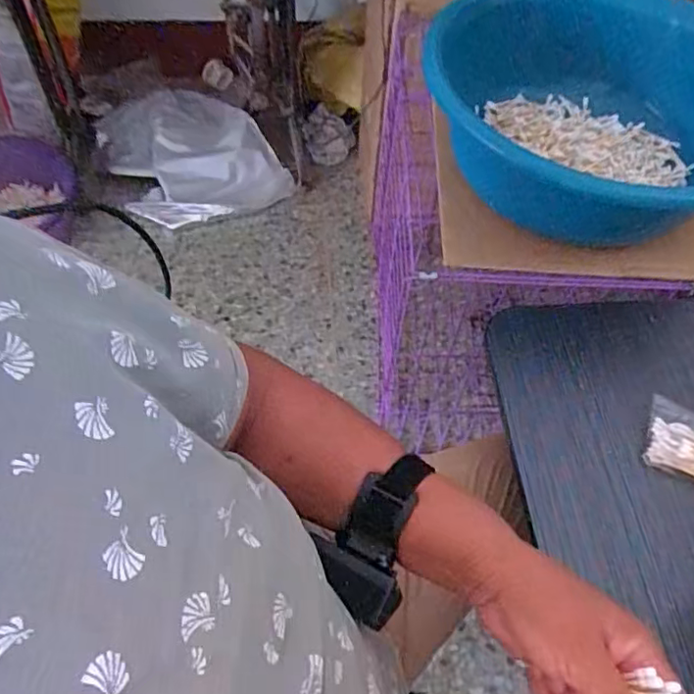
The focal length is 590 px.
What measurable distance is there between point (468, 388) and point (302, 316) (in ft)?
1.20

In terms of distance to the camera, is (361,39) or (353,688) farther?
(361,39)

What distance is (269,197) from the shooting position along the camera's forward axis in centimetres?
139.3

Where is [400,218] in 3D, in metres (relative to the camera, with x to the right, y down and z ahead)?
(0.112, -0.271, 1.246)

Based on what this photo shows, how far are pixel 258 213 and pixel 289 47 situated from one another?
1.239 ft

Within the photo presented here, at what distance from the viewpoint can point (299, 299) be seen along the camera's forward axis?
1.23 meters

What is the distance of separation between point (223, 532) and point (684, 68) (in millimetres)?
769

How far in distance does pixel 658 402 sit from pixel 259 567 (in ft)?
1.47

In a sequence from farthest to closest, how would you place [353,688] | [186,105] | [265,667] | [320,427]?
[186,105], [320,427], [353,688], [265,667]

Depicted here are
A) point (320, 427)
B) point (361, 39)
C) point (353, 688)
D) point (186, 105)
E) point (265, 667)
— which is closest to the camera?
point (265, 667)

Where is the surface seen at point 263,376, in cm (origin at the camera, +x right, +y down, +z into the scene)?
(-5.7, 2.0, 40.0)

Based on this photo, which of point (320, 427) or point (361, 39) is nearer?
point (320, 427)

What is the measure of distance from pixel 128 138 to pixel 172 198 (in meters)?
0.19

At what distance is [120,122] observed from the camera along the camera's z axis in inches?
55.58

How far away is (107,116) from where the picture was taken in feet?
4.67

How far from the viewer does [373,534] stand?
384 millimetres

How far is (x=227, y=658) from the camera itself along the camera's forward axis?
236mm

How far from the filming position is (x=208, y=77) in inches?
60.61

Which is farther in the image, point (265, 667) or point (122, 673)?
point (265, 667)

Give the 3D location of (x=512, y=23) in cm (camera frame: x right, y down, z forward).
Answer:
(19.6, -38.5, 70.6)

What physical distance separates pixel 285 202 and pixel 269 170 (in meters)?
0.12

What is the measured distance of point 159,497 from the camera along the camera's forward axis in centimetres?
23.2

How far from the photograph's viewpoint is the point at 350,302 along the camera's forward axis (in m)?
1.25
